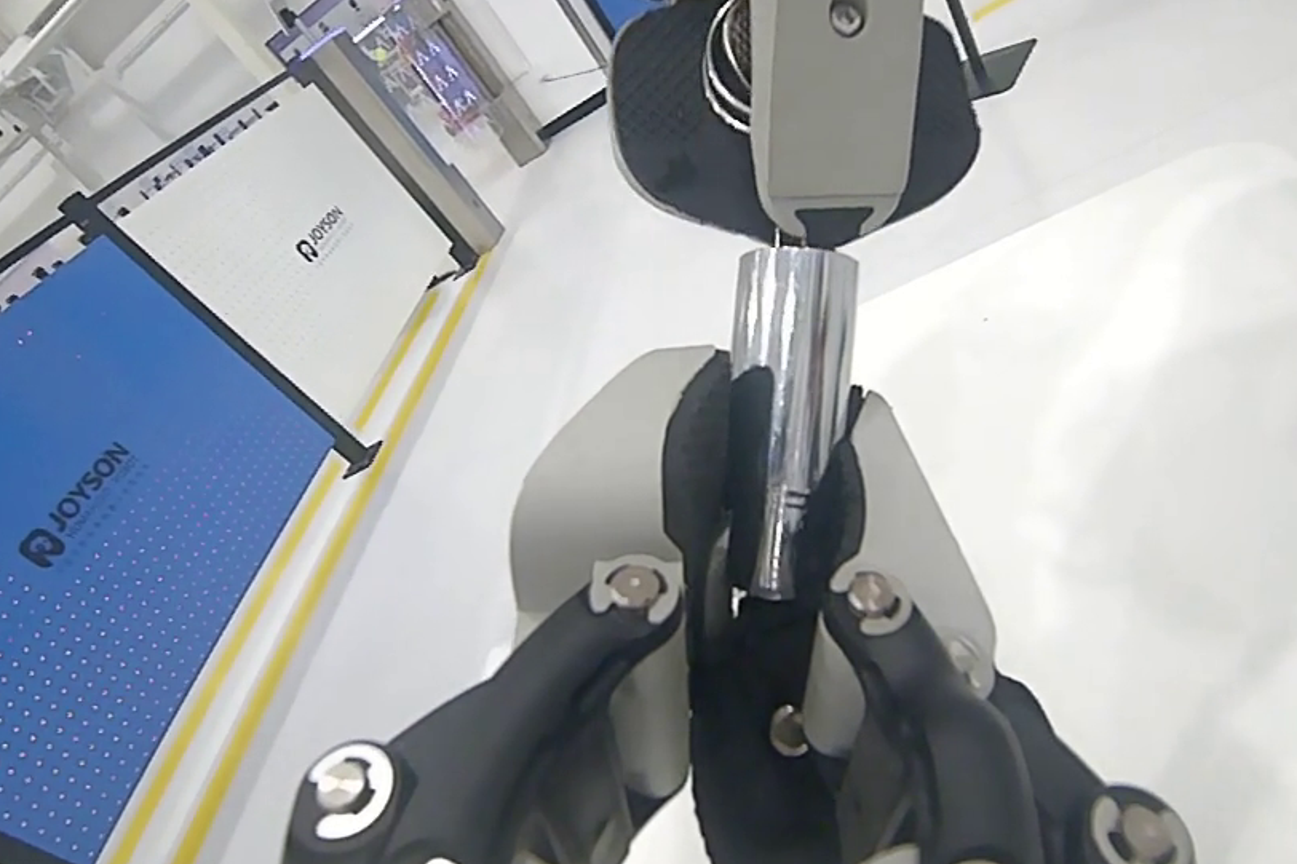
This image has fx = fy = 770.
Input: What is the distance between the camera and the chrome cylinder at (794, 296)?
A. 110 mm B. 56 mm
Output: A
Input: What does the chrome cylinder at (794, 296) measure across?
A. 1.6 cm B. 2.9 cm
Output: A
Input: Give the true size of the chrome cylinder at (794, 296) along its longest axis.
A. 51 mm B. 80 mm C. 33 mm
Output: A
